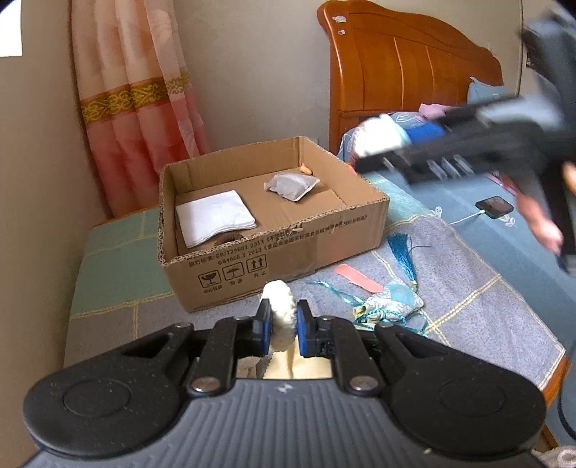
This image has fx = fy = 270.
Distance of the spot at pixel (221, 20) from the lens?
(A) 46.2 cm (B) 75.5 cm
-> B
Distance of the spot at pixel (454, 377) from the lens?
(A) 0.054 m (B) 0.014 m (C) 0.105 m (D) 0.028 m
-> A
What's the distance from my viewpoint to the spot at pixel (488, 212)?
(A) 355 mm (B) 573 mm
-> B
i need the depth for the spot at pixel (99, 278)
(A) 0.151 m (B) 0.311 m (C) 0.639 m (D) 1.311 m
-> B
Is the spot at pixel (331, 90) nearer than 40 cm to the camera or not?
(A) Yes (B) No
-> B
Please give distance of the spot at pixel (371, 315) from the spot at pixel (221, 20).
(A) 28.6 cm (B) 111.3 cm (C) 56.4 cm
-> B
